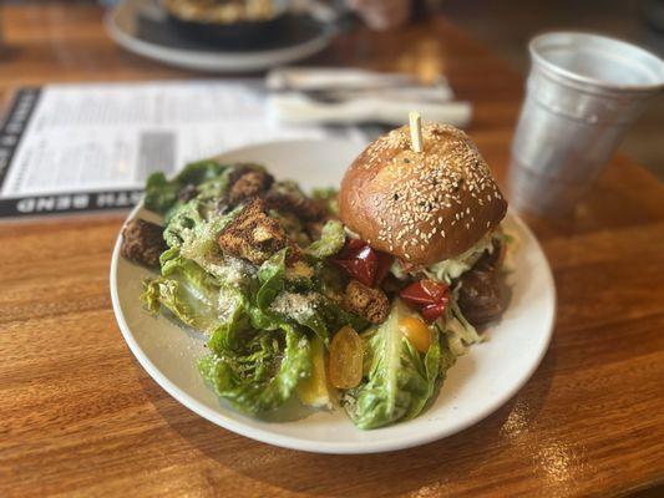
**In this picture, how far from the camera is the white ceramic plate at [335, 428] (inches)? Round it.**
17 in

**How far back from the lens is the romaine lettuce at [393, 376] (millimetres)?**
443 mm

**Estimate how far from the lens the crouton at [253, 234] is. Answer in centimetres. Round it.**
48 cm

